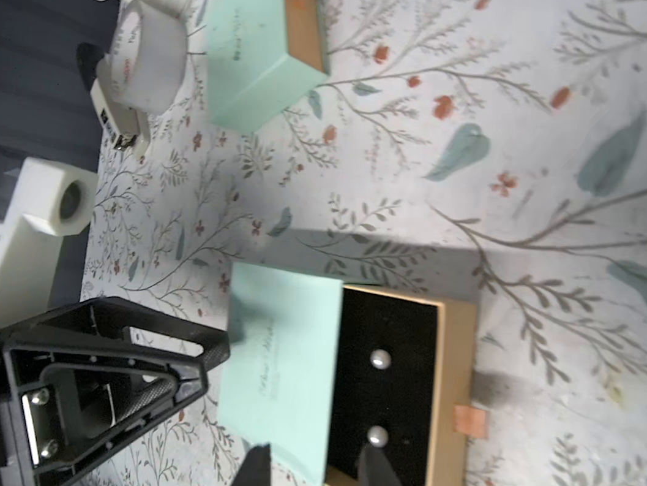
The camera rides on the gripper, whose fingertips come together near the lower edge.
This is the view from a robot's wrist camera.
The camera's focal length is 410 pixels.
1. Estimate how much forward motion is left before the fingertips come level with the earrings at (377, 359). Answer in centimetres.
8.1 centimetres
2. Where is the earrings at (377, 359) left-right relative to the gripper fingers, and how far in centimetres?
Right: 2.6 centimetres
